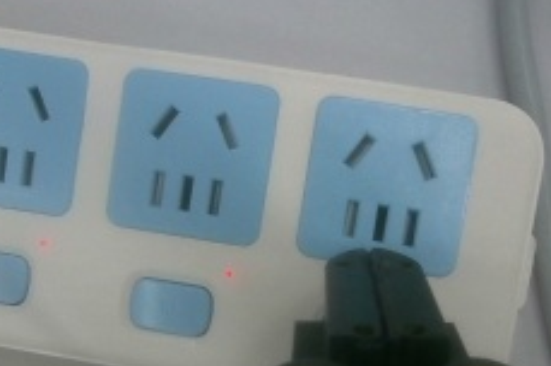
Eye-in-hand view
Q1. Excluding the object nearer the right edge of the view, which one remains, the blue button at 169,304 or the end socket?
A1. The blue button

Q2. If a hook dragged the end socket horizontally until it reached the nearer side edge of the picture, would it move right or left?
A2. Right

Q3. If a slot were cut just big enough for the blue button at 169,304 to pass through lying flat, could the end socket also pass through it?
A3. No

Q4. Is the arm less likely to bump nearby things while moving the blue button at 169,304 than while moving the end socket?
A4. Yes

